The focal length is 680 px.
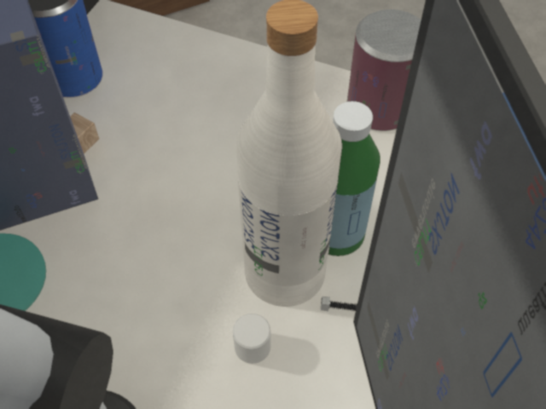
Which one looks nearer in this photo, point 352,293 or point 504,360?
point 504,360

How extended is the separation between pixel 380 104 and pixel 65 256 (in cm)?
34.8

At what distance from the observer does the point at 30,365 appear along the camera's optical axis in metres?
0.34

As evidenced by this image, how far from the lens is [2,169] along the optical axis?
60.3 centimetres

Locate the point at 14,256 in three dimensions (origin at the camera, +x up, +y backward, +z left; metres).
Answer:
(-0.049, -0.646, 0.244)

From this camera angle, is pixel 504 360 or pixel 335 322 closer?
pixel 504 360

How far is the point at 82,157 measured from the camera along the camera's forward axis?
2.070 feet

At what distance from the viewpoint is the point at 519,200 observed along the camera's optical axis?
20.4 cm

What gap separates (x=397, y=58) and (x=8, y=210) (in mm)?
397

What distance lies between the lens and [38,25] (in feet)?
2.22

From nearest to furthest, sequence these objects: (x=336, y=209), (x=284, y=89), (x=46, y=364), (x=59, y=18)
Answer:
(x=46, y=364)
(x=284, y=89)
(x=336, y=209)
(x=59, y=18)

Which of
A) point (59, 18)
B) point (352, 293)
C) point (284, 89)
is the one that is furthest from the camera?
point (59, 18)

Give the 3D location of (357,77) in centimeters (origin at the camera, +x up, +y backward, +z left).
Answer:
(13.0, -69.5, -8.6)

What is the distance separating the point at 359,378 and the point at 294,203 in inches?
7.41

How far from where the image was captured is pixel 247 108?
2.487 feet

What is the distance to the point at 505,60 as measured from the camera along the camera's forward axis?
201 millimetres

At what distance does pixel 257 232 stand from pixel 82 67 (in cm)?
32.9

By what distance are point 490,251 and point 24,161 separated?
48.0 cm

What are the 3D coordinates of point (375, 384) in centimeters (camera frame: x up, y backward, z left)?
(-11.8, -44.6, -6.7)

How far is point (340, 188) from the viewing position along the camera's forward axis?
56.1 centimetres

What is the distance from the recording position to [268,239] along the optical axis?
53.0cm

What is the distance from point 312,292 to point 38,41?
31.1cm

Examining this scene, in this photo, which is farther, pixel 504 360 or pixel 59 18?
pixel 59 18
